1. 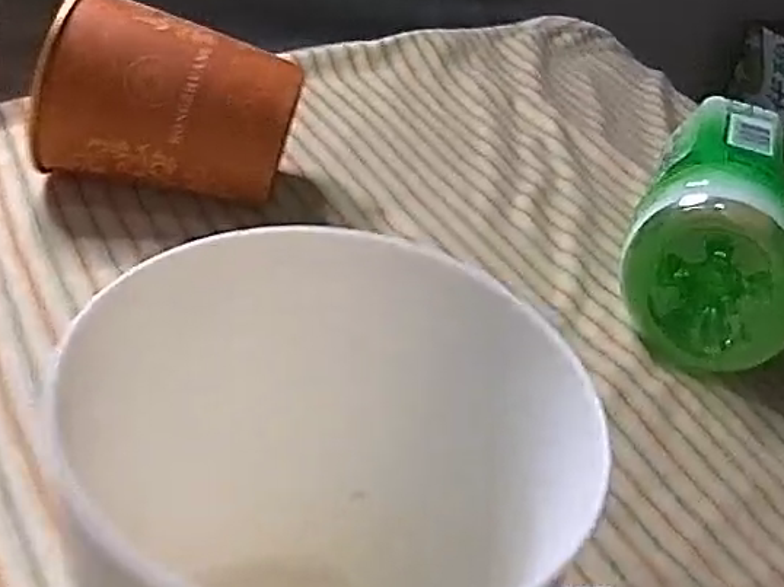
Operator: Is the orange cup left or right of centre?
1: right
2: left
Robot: 2
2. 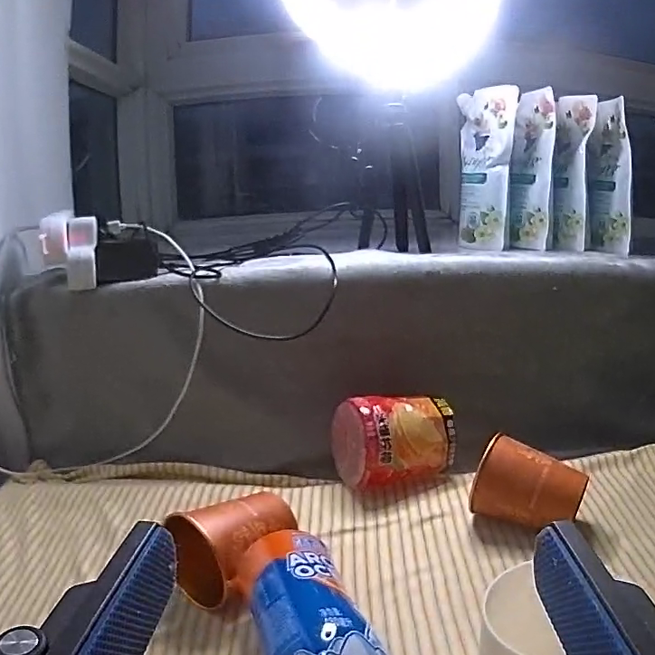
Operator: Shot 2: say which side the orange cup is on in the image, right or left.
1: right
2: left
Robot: 1
